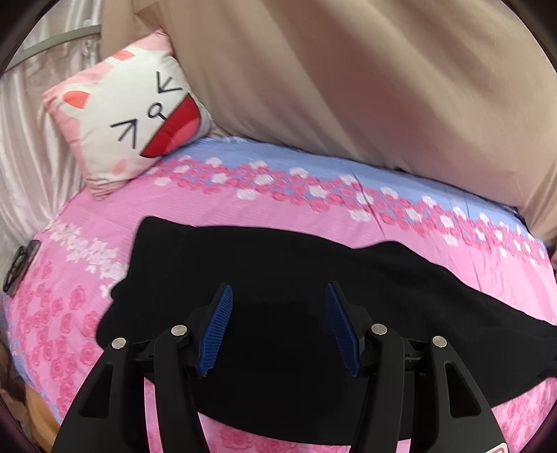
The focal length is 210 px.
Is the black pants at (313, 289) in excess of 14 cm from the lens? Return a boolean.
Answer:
true
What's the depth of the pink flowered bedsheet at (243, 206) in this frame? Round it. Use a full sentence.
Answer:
The pink flowered bedsheet at (243, 206) lies at roughly 0.36 m from the camera.
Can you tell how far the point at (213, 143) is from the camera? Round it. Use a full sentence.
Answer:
From the viewpoint of this photo, the point at (213, 143) is 0.53 m away.
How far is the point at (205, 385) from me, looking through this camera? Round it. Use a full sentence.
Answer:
Seen from the camera, the point at (205, 385) lies at a depth of 0.15 m.
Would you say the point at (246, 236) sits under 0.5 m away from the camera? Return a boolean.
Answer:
true
